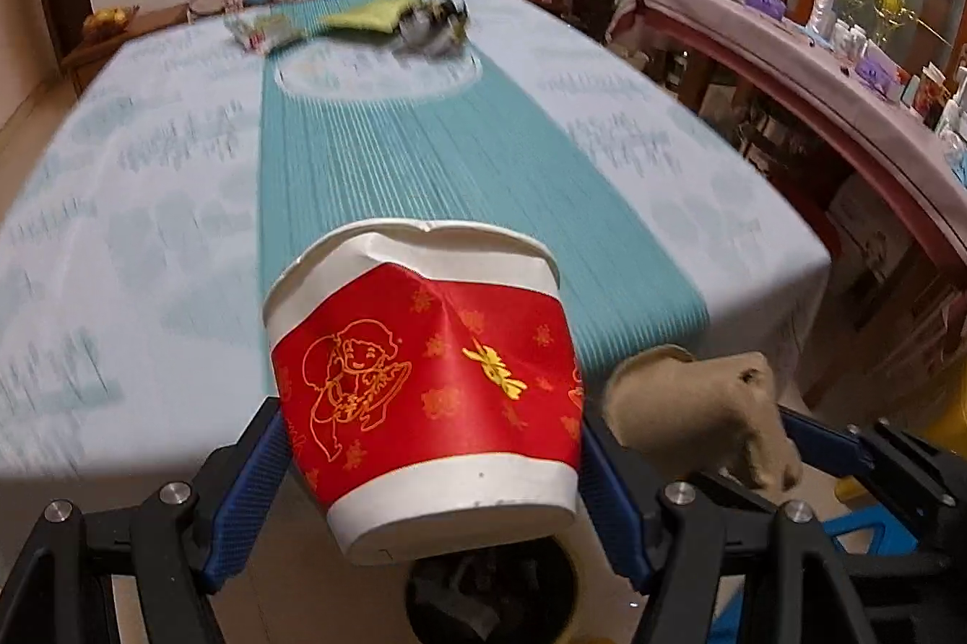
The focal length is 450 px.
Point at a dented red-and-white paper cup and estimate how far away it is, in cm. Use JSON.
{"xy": [425, 384], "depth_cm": 8.3}
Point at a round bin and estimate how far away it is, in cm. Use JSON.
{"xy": [489, 615], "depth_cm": 58.4}
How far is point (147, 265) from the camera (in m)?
0.24
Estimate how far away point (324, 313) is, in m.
0.10
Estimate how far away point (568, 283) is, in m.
0.24
